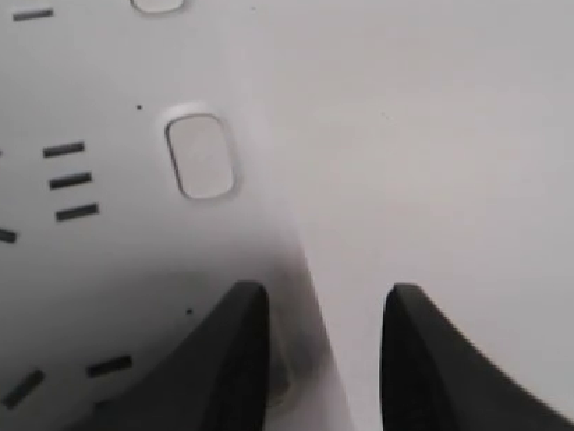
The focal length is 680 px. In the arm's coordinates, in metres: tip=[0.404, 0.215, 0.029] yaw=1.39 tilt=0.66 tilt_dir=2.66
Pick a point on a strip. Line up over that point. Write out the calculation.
Strip: at (27, 387)
Spot straight below the gripper: (304, 369)
Error right in the image: about -0.050 m
Error up in the image: about -0.003 m
Image right, in the arm's axes = (cos(yaw), sin(yaw)) = (cos(1.39), sin(1.39)) = (0.180, 0.984)
Image up, in the arm's axes = (-sin(yaw), cos(yaw)) = (-0.984, 0.180)
Move = error right * image right + error up * image up = -0.050 * (0.180, 0.984) + (-0.003) * (-0.984, 0.180) = (-0.006, -0.050) m
Goal = tip + move = (0.404, 0.215) + (-0.006, -0.050) = (0.398, 0.165) m
Distance to move = sqrt((-0.006)^2 + (-0.050)^2) = 0.050 m
Already lined up (within 0.02 m)? 0.050 >= 0.02, so no
